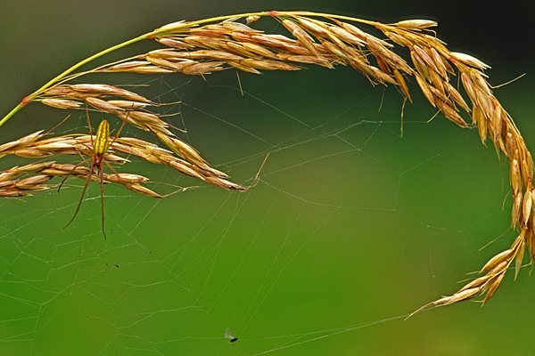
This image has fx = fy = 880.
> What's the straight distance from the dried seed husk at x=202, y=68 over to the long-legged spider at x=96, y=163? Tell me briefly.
Straight-line distance, the dried seed husk at x=202, y=68 to the long-legged spider at x=96, y=163: 2.5 centimetres.
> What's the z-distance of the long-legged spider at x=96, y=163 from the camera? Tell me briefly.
In camera coordinates, the long-legged spider at x=96, y=163 has a depth of 15.0 centimetres.
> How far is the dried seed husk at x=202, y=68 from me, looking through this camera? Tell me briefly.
The camera sees the dried seed husk at x=202, y=68 at a depth of 14.4 centimetres.
